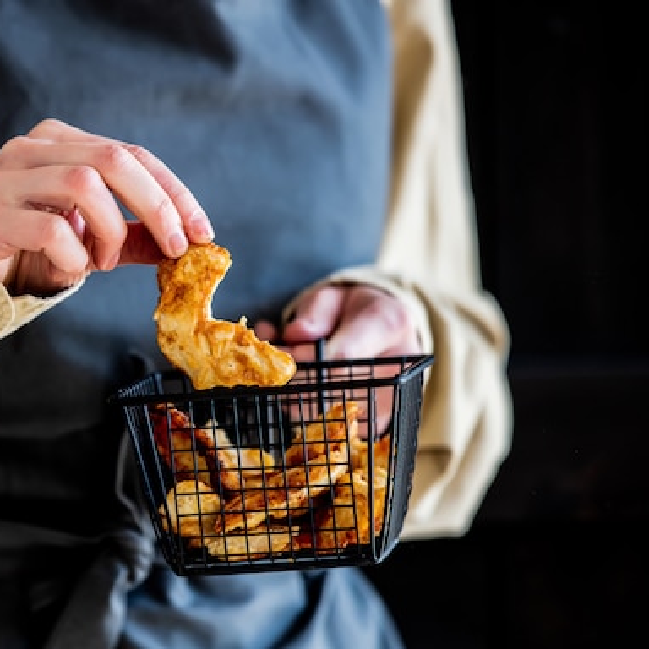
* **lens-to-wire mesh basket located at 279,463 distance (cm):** 85.8
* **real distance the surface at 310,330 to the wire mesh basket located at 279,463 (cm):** 15.1
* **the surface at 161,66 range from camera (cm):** 104.7
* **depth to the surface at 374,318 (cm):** 100.9
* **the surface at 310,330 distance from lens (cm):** 99.4
